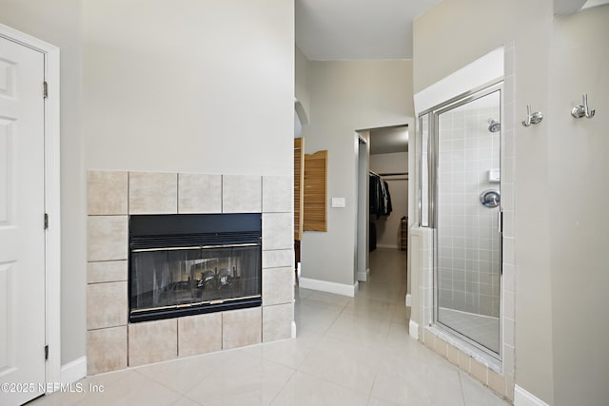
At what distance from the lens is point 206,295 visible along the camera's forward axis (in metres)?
2.18

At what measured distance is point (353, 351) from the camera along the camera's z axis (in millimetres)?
2189

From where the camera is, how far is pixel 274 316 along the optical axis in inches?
91.9

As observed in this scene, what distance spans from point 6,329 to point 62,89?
4.73ft

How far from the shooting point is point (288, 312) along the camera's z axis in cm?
238

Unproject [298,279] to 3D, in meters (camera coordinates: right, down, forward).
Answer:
(-0.09, 1.15, 4.14)

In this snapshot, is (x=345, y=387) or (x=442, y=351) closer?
(x=345, y=387)

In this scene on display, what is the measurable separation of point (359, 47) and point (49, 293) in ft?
11.7

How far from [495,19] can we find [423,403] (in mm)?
2368

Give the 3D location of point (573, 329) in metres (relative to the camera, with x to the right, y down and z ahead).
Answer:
(1.35, 0.63, 1.37)

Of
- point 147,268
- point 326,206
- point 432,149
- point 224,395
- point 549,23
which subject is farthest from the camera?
point 326,206

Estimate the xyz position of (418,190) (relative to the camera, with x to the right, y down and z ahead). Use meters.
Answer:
(1.08, -0.12, 2.61)

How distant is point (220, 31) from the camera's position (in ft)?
7.04

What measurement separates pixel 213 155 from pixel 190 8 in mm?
1101

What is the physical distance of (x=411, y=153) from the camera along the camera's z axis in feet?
10.3

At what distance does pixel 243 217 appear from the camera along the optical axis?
7.39ft

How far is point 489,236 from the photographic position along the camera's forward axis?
2.23 m

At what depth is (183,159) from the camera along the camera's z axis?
2.05 metres

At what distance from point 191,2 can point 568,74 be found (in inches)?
95.6

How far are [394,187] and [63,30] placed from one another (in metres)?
6.92

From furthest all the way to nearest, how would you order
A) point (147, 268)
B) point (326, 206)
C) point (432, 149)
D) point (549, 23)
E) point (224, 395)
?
point (326, 206)
point (432, 149)
point (147, 268)
point (224, 395)
point (549, 23)

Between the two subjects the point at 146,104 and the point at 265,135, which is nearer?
the point at 146,104

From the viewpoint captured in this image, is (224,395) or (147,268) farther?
(147,268)
